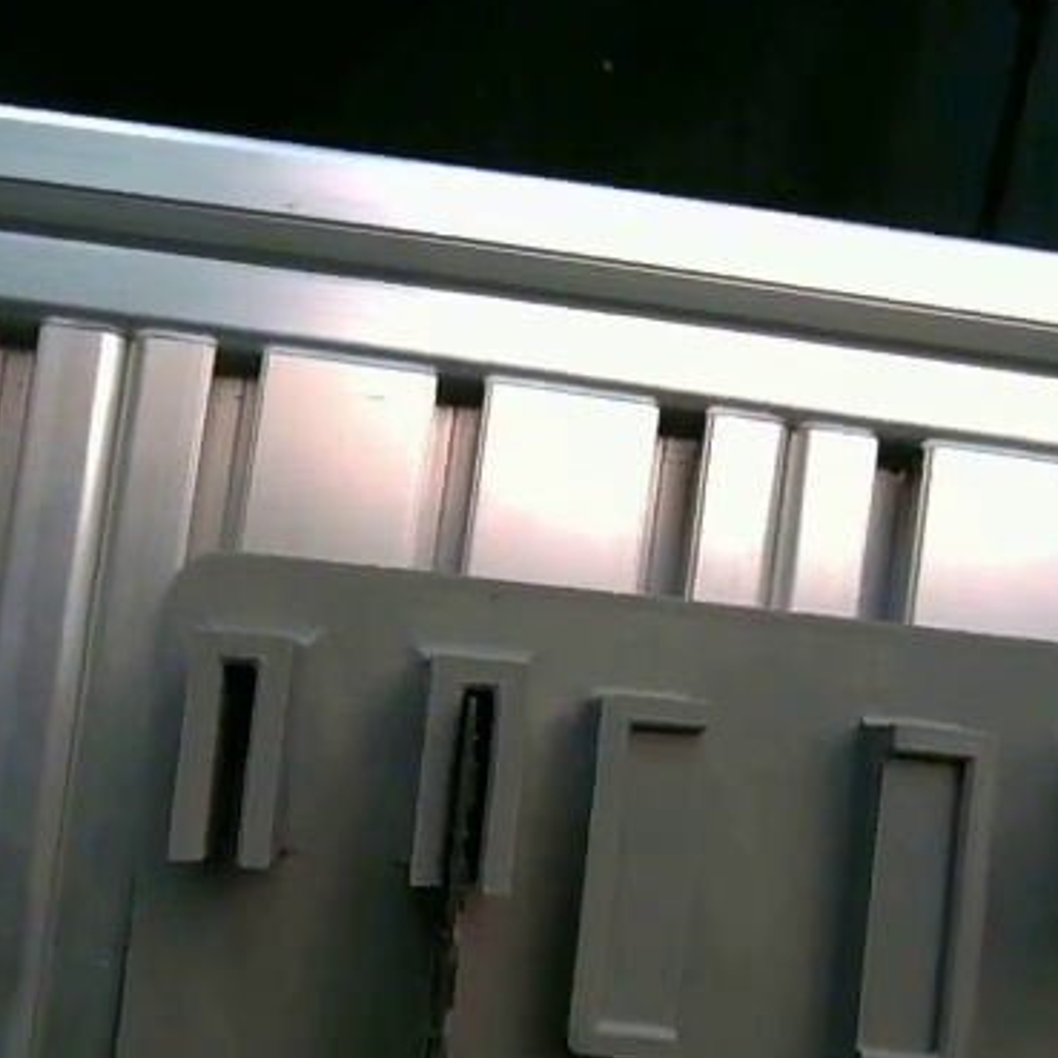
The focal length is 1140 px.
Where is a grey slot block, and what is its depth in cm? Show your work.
Location: (643, 878)
Edge pixels: (585, 872), (694, 882)
Size in the image = √((694 − 585)² + (882 − 872)²) = 109 px
Real size ≈ 1.8 cm
Depth = focal length × real size / size in the image = 1140 × 1.8 / 109 = 18.8 cm
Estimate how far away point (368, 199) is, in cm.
19.7
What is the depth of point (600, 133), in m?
1.010
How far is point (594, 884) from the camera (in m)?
0.182
